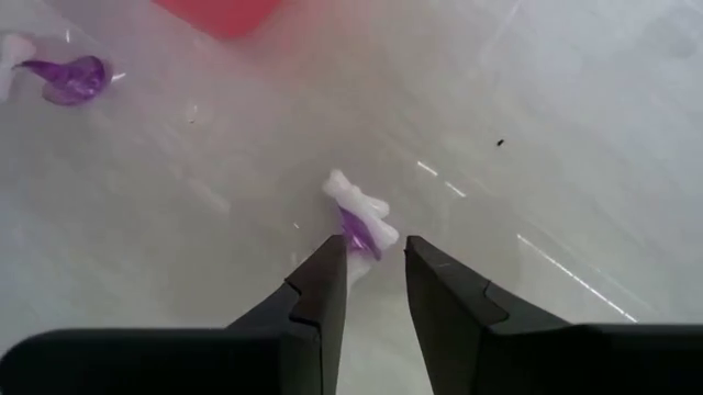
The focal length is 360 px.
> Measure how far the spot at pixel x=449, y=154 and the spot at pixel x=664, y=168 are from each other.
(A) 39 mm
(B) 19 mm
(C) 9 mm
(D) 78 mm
(D) 78 mm
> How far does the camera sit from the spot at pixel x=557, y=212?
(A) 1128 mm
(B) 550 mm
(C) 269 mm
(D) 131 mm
(D) 131 mm
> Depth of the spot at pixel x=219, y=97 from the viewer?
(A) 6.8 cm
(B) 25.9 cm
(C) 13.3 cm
(C) 13.3 cm
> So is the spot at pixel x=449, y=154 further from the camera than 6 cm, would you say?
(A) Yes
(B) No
(A) Yes
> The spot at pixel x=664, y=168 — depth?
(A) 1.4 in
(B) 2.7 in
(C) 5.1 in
(C) 5.1 in
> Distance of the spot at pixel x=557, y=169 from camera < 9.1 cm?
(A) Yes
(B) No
(B) No
